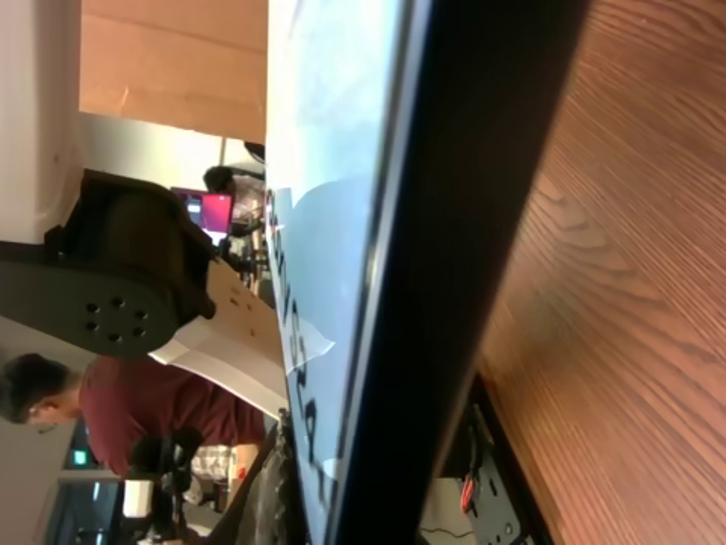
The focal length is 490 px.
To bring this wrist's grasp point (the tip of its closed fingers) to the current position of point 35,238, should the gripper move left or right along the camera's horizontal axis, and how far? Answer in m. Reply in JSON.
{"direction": "left", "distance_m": 0.150}

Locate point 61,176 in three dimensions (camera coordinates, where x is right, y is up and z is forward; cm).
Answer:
(-14.2, 4.5, 22.1)

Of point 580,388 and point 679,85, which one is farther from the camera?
point 580,388

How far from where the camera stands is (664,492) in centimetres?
31.9

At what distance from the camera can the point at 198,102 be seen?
750 mm

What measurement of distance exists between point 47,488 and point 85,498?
0.919ft

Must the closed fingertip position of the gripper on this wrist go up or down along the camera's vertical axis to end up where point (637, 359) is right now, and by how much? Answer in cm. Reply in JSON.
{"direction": "down", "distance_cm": 2.5}

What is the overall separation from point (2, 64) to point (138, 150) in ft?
11.523

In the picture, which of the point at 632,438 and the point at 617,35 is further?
the point at 617,35

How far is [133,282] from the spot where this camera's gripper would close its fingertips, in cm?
17.9

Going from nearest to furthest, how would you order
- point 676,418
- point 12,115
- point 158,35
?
point 12,115, point 676,418, point 158,35

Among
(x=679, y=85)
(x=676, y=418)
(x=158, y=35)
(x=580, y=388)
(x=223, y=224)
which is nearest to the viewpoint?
(x=676, y=418)

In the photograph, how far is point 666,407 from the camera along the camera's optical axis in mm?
325

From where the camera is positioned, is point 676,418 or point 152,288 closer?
point 152,288

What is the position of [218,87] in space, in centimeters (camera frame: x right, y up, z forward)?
(-22.5, 28.8, 74.6)

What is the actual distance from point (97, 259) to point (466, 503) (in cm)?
40.0

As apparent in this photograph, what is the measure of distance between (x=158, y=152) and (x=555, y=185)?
339.3 centimetres

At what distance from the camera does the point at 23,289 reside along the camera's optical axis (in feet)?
0.747

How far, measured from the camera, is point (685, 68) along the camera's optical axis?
338 millimetres

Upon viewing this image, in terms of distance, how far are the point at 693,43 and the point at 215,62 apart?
611 millimetres

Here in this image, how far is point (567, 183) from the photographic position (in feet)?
1.421

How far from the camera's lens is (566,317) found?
1.370ft

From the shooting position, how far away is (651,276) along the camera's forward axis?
34.6 cm

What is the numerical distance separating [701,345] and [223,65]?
27.28 inches

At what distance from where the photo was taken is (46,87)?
0.190m

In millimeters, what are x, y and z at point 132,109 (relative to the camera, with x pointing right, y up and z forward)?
(-357, 252, 733)

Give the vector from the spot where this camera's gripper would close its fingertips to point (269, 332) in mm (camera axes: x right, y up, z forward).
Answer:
(-57, -6, 233)
